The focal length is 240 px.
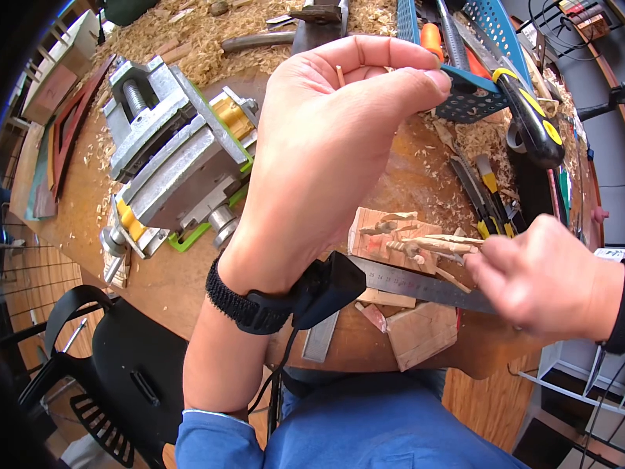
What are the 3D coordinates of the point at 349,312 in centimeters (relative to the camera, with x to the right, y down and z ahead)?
(4.0, 8.7, 25.7)

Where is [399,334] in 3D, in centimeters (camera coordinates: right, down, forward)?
(10.0, 11.7, 24.9)

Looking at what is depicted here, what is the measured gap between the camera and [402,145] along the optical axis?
10.43 inches

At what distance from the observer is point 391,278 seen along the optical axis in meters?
0.252

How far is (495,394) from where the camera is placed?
1.124m

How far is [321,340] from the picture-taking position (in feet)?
0.812

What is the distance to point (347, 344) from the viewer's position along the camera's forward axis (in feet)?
0.836

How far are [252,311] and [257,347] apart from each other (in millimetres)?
90

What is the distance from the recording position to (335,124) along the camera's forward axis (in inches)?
2.82

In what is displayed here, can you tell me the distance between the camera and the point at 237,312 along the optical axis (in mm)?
123

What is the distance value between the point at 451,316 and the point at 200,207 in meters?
0.304

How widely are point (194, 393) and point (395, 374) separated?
0.359 m

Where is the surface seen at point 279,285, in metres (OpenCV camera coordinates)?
(-0.018, 0.027, 0.125)

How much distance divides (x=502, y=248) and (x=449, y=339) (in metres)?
0.193

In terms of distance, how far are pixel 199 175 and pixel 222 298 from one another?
106 millimetres

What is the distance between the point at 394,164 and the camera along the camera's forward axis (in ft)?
0.863

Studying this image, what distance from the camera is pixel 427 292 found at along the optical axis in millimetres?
255
